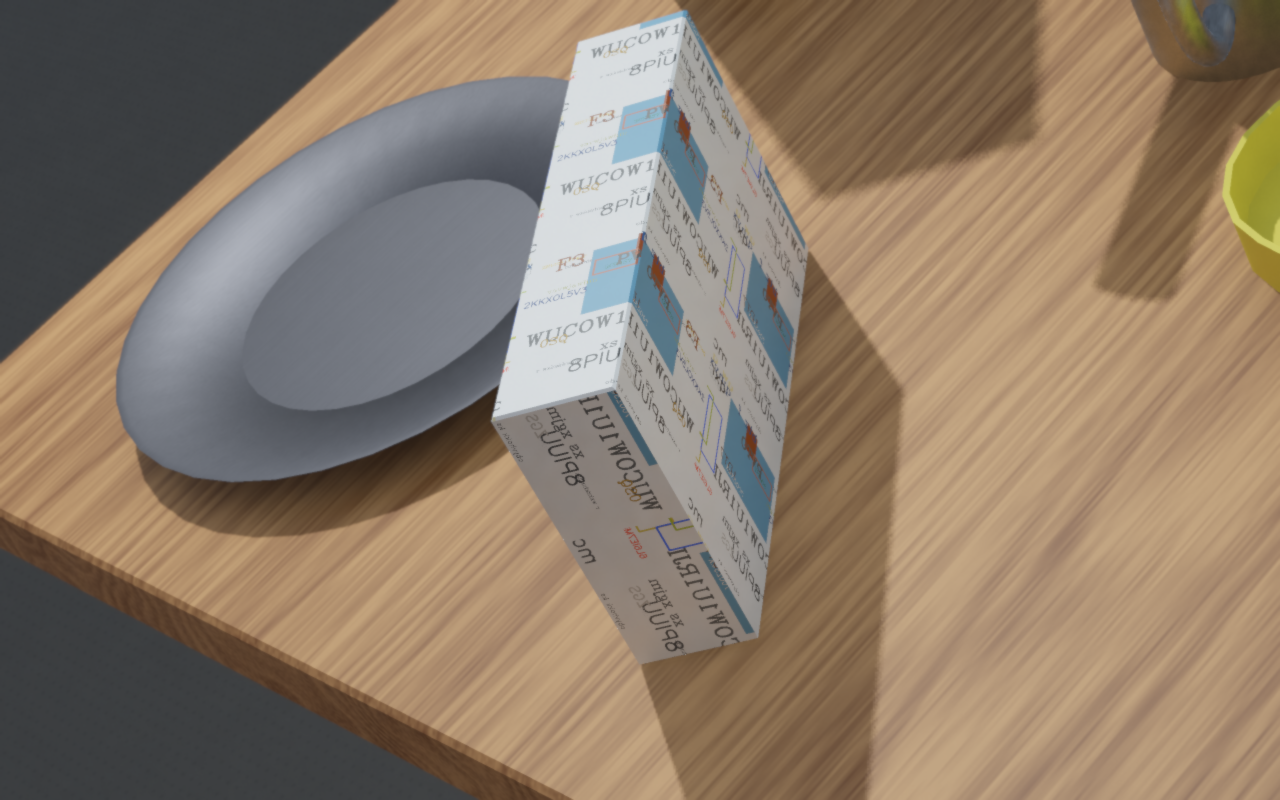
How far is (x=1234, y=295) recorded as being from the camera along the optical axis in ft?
3.066

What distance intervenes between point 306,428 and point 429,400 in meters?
0.048

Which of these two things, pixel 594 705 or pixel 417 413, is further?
pixel 417 413

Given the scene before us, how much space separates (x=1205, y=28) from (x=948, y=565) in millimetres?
186

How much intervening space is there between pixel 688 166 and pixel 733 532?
0.113m

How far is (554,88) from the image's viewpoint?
45.31 inches

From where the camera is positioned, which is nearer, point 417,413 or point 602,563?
point 602,563

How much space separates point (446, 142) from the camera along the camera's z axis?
3.819 ft

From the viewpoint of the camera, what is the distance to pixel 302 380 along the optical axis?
1.100 meters

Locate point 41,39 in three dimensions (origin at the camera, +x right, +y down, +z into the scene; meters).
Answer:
(-0.523, -0.315, 2.849)

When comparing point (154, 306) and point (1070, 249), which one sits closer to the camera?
point (1070, 249)

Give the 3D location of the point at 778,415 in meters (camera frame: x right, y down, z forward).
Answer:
(0.041, 0.005, 0.973)

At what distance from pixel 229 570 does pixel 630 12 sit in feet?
0.922

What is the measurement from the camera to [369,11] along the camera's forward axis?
263.1 cm

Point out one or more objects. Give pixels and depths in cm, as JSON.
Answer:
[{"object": "box", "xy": [657, 342], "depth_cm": 89.2}]

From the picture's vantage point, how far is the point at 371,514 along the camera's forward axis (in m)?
1.033

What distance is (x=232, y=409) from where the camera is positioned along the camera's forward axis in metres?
1.097

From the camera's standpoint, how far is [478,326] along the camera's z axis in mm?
1079
